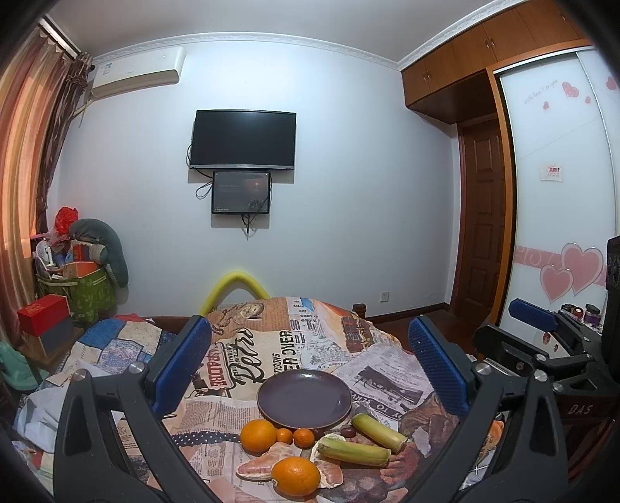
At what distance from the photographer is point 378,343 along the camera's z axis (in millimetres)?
703

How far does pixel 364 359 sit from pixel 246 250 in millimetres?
1255

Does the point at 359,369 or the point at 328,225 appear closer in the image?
the point at 359,369

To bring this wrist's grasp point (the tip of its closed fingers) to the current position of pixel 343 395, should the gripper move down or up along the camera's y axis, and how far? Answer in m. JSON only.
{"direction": "down", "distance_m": 0.275}

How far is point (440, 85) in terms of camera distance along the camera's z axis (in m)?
1.347

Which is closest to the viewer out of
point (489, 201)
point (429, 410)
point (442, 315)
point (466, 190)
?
point (429, 410)

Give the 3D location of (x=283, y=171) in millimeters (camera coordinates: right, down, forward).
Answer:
(-195, -563, 1642)

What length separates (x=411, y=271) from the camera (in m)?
2.104

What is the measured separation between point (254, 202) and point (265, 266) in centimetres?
47.1

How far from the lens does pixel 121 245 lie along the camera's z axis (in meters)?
1.358

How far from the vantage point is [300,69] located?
1535 mm

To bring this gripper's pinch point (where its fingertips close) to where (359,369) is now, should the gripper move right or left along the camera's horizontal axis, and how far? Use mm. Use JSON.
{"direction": "right", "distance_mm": 124}

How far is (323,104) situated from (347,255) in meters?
1.235

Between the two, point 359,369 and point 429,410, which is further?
point 359,369

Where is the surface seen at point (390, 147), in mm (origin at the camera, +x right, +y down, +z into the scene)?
(687, -887, 1850)

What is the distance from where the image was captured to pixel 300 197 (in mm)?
1704

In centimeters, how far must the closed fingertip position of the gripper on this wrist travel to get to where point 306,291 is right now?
171.9

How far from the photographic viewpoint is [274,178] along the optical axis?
5.355 feet

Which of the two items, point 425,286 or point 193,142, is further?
point 425,286

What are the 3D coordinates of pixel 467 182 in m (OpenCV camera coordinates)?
(1.581, -0.677, 1.955)

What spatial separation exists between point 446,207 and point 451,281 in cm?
79.3

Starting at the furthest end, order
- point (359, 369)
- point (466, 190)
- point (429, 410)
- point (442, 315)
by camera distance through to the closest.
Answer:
point (442, 315) → point (466, 190) → point (359, 369) → point (429, 410)

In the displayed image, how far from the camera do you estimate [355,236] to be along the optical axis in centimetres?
187.4

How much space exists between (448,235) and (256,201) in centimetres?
191.4

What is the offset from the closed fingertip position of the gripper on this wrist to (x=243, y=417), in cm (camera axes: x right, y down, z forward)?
(-12.9, 28.7, 23.0)

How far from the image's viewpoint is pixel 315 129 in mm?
1653

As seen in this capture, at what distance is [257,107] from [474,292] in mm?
2513
